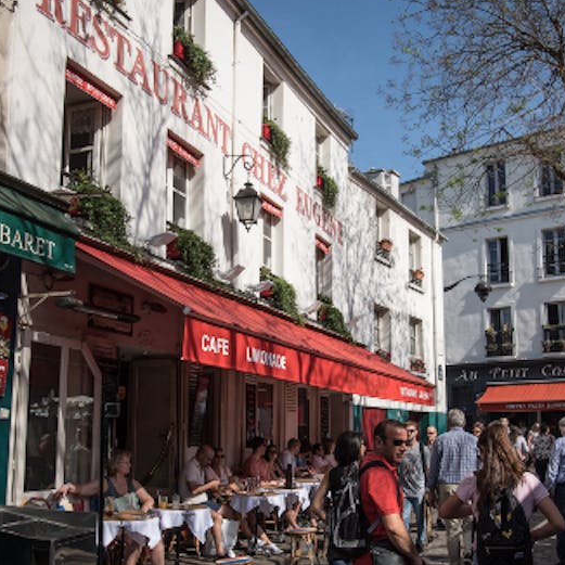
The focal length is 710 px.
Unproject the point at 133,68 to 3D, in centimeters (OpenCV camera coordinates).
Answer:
(-188, -271, 941)

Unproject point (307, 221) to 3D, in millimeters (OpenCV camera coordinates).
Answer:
(512, -1217, 14490)

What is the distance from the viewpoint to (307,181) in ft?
48.3

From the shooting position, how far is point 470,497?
3.95m

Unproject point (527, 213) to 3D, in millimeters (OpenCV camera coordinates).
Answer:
(9743, -2759, 28035)

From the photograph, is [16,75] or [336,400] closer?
[16,75]

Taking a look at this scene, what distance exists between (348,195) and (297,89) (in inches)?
130

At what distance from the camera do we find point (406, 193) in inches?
1199

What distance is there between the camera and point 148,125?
31.4 ft

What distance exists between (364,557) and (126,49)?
7.45m

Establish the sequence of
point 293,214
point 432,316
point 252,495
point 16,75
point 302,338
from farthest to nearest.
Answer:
point 432,316 > point 293,214 > point 302,338 > point 252,495 > point 16,75

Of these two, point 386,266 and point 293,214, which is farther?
point 386,266

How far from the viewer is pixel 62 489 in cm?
673

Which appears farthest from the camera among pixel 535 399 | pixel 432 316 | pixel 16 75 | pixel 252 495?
pixel 535 399

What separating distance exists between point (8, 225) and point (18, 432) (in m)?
2.45

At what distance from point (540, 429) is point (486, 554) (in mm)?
18359

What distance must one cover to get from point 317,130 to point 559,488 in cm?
1012

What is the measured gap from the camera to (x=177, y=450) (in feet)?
33.2

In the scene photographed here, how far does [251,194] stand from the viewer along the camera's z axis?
432 inches

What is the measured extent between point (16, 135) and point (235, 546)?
5.52 meters

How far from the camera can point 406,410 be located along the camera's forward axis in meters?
19.7

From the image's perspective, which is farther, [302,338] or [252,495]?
[302,338]

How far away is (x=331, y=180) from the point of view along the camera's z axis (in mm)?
15631
